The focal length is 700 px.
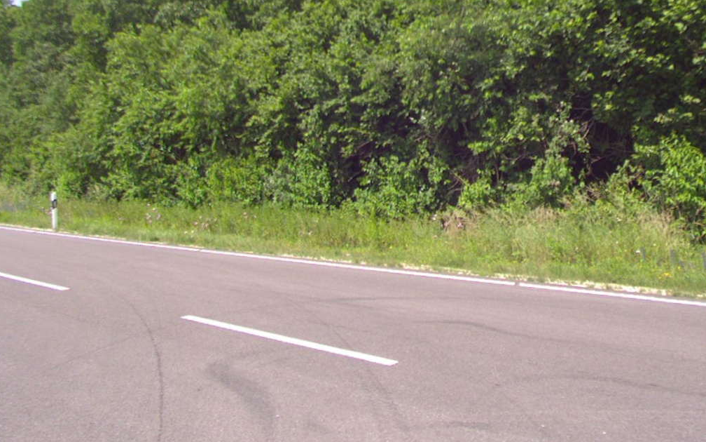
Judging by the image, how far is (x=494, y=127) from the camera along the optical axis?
49.8ft

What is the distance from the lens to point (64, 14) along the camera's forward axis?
202 ft

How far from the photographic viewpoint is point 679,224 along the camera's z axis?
474 inches

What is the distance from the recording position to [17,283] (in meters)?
10.7

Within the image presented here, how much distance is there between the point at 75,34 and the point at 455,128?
173 feet

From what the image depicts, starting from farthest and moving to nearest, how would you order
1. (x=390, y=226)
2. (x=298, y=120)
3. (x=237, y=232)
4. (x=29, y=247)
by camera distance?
(x=298, y=120)
(x=237, y=232)
(x=29, y=247)
(x=390, y=226)

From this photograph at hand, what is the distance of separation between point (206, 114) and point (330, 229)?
28.1 ft

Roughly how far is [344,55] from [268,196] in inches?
198

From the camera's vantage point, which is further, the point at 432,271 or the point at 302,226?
the point at 302,226

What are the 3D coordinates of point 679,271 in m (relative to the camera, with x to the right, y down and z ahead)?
(4.56, 0.68, 9.49)

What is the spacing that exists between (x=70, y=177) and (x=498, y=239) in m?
25.4

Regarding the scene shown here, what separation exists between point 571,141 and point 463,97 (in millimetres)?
2656

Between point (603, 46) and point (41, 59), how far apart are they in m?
48.1

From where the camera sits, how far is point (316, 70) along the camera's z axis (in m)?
18.7

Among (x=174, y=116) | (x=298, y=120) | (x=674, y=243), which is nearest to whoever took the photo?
(x=674, y=243)

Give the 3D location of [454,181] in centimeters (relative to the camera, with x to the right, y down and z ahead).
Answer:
(252, -95, 1699)

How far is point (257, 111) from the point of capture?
2189cm

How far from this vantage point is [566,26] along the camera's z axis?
526 inches

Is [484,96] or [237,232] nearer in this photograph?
[484,96]

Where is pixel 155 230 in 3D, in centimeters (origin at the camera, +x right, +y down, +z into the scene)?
(-512, 21, 1883)

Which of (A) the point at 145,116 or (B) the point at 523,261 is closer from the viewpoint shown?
(B) the point at 523,261

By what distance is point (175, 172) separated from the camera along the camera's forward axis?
24.9m

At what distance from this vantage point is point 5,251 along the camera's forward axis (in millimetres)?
15682
